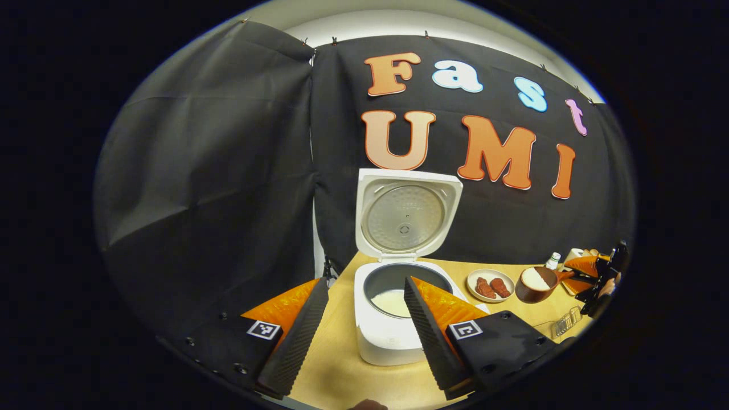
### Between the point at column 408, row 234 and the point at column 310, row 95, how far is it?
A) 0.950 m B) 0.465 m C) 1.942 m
A

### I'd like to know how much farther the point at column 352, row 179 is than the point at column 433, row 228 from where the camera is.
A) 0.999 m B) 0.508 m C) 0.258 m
B

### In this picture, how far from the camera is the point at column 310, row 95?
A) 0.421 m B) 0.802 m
B

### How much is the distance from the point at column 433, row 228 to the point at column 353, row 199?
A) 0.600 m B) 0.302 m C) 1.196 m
A

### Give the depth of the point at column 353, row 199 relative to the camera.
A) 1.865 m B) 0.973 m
B

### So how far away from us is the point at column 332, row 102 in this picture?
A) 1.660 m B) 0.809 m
B

